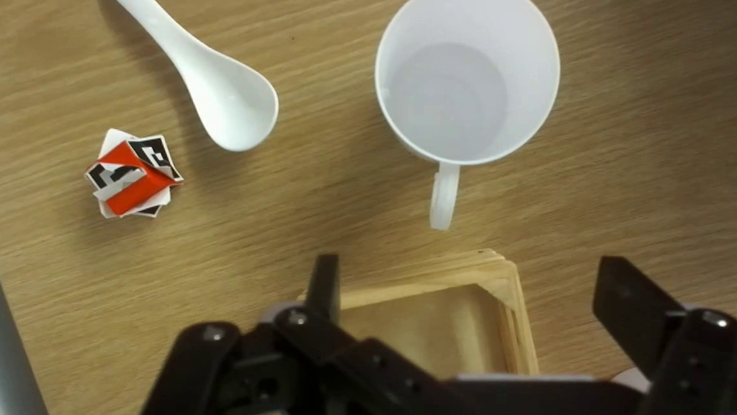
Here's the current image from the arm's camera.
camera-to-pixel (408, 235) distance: 271 mm
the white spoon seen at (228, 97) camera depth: 255 mm
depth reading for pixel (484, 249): 262 mm
